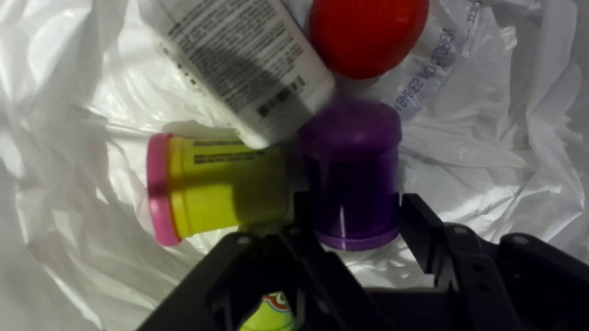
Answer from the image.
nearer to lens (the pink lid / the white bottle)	white bottle
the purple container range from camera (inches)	5
